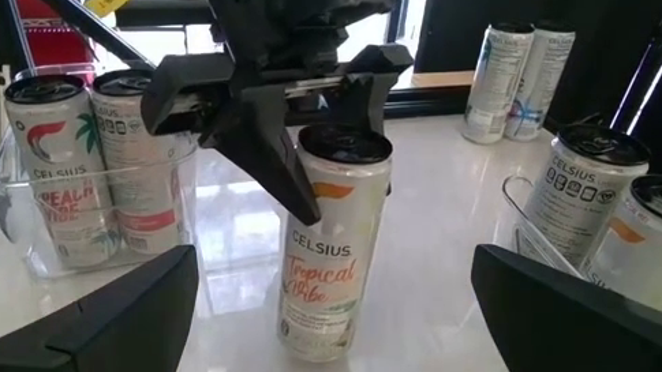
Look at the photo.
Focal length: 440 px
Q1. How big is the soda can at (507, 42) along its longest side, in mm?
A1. 160 mm

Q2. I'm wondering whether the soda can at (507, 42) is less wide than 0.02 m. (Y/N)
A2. N

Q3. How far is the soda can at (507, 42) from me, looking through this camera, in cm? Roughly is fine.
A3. 55 cm

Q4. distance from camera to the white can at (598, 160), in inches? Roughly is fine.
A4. 11 in

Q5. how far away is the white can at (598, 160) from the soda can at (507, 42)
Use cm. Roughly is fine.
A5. 32 cm

